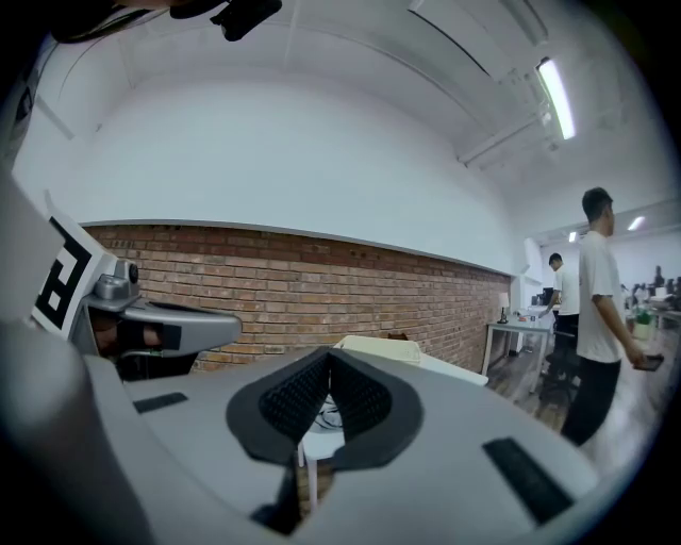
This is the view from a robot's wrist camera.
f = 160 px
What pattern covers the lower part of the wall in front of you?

Reddish-brown brickwork

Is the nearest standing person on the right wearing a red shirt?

No, the shirt is white

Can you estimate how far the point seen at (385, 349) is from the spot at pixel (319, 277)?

53.0 cm.

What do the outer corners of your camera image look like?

Dark, with black vignetting

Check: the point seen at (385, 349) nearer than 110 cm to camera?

Yes.

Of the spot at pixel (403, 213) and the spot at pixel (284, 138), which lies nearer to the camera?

The spot at pixel (284, 138).

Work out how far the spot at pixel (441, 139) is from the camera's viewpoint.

140.1 cm.

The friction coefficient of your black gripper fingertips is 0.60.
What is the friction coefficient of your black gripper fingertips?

0.60

